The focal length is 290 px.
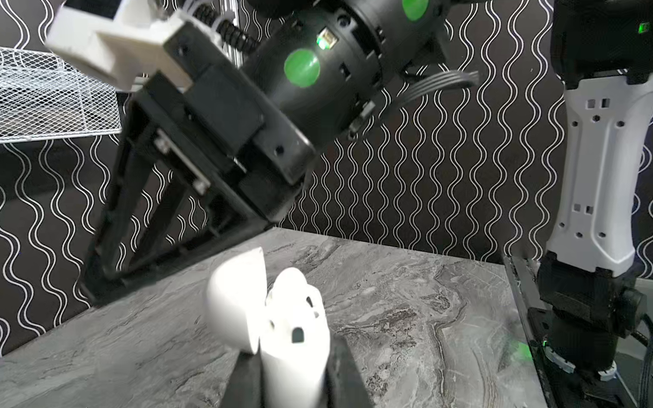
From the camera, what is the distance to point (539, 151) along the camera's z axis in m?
0.620

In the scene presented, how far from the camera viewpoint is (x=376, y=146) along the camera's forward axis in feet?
2.433

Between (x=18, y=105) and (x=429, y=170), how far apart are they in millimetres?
745

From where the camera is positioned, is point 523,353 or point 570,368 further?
point 523,353

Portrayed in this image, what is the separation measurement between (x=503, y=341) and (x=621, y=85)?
13.38 inches

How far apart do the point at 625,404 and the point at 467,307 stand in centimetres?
19.6

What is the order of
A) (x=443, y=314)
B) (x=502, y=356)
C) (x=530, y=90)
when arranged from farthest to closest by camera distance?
(x=530, y=90)
(x=443, y=314)
(x=502, y=356)

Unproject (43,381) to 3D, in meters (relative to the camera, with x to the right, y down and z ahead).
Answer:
(-0.390, 0.229, 0.370)

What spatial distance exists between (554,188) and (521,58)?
25.3cm

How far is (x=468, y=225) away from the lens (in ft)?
2.346

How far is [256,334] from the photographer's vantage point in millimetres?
81

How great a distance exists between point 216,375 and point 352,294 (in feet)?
0.885

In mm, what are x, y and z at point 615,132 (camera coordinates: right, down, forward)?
(274, -65, 300)

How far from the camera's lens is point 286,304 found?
0.087m

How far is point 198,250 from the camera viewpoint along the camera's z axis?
0.112 m

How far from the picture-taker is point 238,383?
0.072 m

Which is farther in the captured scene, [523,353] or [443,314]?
[443,314]

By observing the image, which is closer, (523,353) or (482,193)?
(523,353)

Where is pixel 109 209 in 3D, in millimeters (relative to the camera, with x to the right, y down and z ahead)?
(-88, 2, 108)

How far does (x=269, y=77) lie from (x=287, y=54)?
1.2 cm

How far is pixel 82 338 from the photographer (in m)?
0.443

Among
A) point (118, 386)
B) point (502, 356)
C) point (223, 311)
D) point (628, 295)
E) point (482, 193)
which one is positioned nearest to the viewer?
point (223, 311)

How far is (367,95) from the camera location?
13.5cm
